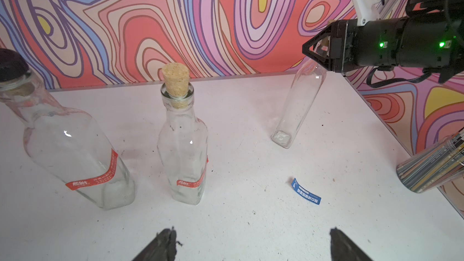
how much further forward from the jaw tips to the blue label
(in cm) Roughly is fine. Just the number. Answer: 26
How much distance separates the camera from the black-capped bottle at pixel x=70, y=150? (in cm) Roughly is fine. Just the number. Answer: 20
How much lateral travel brings the tool tip in line with the blue label? (in cm) Roughly is fine. Just the number. Positive means right. Answer: +13
Say whether the corked bottle at pixel x=182, y=150 is less than 10 cm from the pincer tips. (Y/N) Answer: N
Could you work out how far sideways the hand must move to line up with the black-capped bottle at pixel x=70, y=150? (in cm) Roughly is fine. Just the number. Count right as positive. Answer: -19
